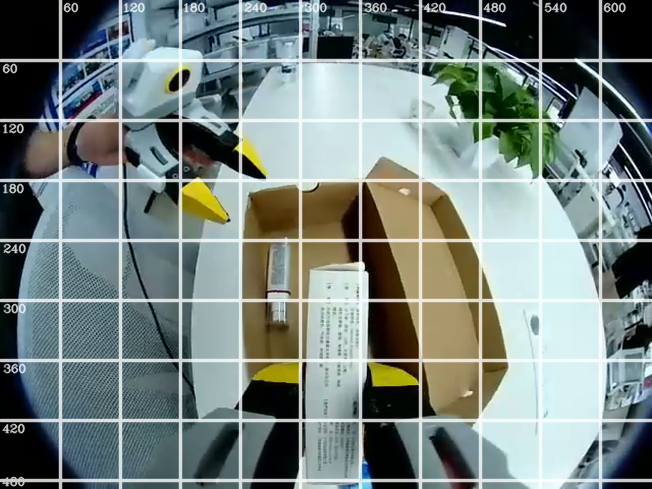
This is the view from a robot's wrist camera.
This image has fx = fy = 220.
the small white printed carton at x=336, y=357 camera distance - 0.09 meters
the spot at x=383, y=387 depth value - 0.08 meters
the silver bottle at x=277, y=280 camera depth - 0.26 meters
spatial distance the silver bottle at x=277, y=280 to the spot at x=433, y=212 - 0.28 meters
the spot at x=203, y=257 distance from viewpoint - 0.30 meters
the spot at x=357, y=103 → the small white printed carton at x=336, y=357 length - 0.76 meters
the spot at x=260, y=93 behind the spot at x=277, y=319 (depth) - 0.38 meters
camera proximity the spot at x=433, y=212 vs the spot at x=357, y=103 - the spot at x=433, y=212
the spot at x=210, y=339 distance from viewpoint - 0.25 meters
